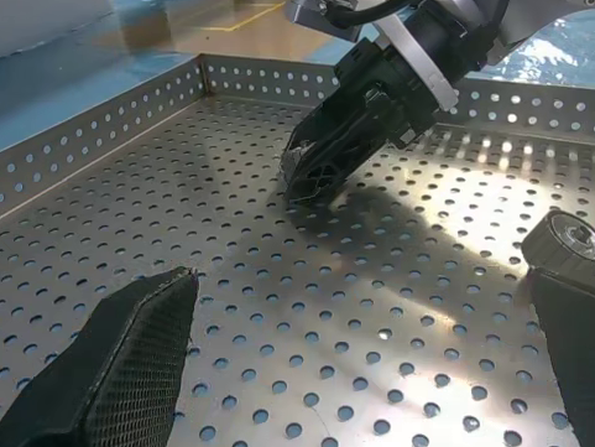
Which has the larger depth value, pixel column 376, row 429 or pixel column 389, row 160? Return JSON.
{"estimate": "pixel column 389, row 160"}
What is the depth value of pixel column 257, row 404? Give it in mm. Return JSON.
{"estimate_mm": 194}
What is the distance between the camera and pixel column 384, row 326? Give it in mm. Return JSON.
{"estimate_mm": 223}
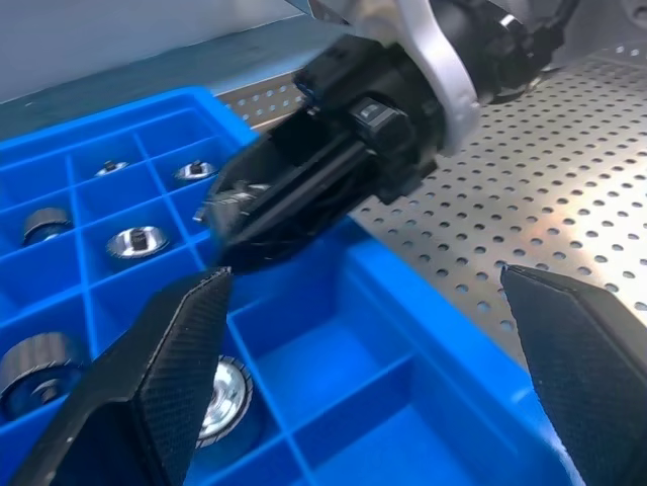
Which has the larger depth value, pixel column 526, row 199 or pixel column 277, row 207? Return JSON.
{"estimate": "pixel column 526, row 199"}
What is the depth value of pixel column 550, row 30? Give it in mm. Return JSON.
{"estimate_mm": 145}
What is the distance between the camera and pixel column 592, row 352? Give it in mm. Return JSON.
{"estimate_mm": 68}
